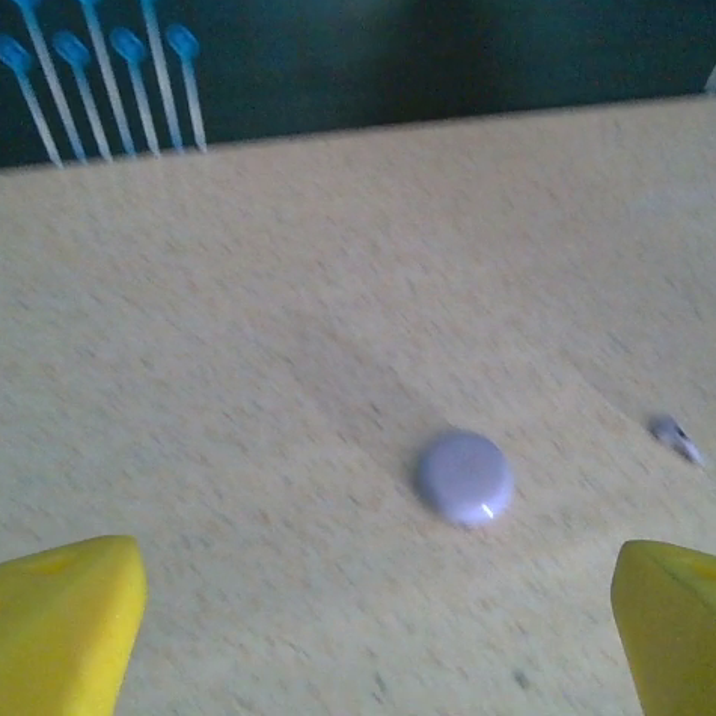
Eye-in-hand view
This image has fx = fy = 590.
As far as I can tell, the case near (465, 475) is 30.2 centimetres from the camera.
The case near (465, 475) has a width of 5.1 centimetres.
